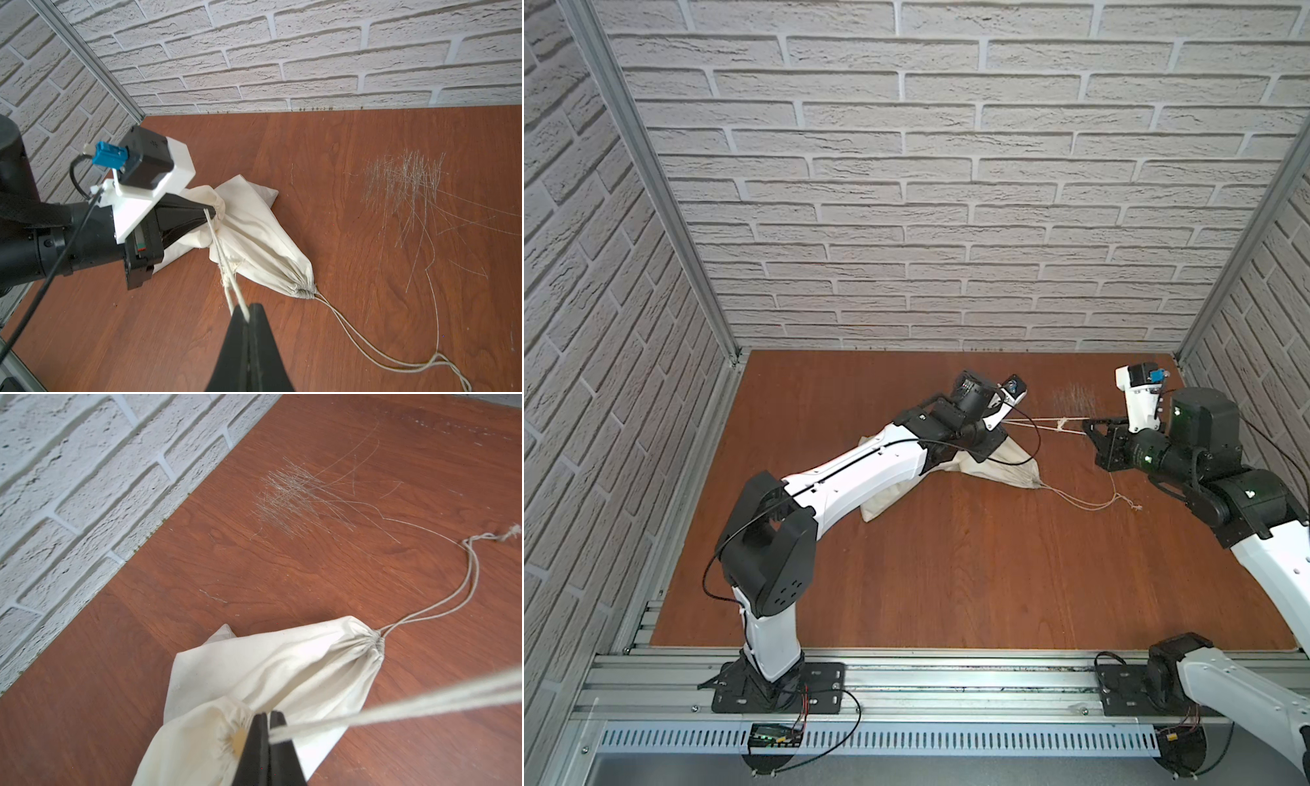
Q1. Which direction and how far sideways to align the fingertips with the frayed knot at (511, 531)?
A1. Roughly 30.0 cm right.

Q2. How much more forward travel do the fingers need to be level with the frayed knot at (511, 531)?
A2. Close to 21.3 cm.

